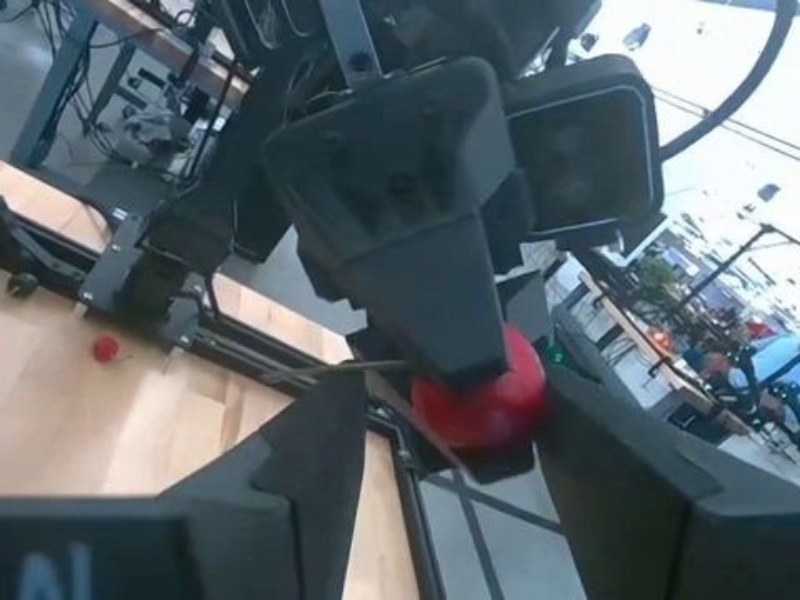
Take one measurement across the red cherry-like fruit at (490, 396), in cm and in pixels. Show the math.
Actual size ≈ 2.3 cm
Edge pixels: (433, 429), (542, 367)
Apparent size = √((542 − 433)² + (429 − 367)²) = 125 px
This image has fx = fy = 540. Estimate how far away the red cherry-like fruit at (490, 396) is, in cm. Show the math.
Distance = focal length × actual size ÷ apparent size = 540 × 2.3 ÷ 125 = 9.9 cm
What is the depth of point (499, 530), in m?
2.293
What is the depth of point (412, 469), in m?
0.695
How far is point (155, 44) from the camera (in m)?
1.498
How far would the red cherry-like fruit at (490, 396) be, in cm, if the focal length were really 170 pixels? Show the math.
Distance = focal length × actual size ÷ apparent size = 170 × 2.3 ÷ 125 = 3.1 cm
